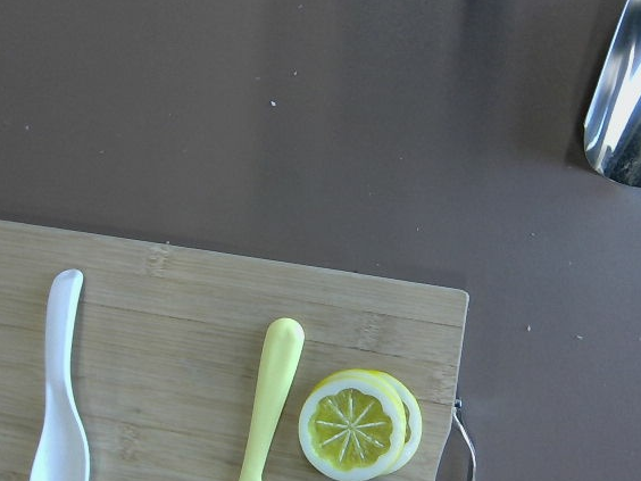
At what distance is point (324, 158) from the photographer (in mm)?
325

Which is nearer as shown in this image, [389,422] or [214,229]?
[389,422]

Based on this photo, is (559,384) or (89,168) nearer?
(559,384)

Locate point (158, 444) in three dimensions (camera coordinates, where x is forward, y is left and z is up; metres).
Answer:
(0.317, 0.097, -0.121)

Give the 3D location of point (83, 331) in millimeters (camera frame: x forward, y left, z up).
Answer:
(323, 145, -56)

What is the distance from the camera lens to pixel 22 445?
1.068 feet

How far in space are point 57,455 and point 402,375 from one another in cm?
20.8

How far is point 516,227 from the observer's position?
1.022ft

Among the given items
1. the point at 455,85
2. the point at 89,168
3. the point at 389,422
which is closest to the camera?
the point at 389,422

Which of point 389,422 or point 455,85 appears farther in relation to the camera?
point 455,85

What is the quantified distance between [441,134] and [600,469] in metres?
0.216

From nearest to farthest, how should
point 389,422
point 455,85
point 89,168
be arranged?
point 389,422 → point 455,85 → point 89,168

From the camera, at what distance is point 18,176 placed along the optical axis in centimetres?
34.9

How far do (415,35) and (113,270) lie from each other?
0.768 ft

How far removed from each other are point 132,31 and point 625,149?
1.017 feet

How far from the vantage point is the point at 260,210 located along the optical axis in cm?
32.9

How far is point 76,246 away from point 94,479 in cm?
14.1

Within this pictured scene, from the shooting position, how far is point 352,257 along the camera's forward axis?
32.2 centimetres

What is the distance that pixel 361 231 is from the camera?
322mm

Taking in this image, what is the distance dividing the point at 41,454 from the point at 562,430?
0.306 m

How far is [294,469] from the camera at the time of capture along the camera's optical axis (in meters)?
0.307

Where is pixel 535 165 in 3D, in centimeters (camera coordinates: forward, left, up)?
(31.0, -12.8, 4.5)

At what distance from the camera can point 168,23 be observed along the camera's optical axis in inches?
13.31
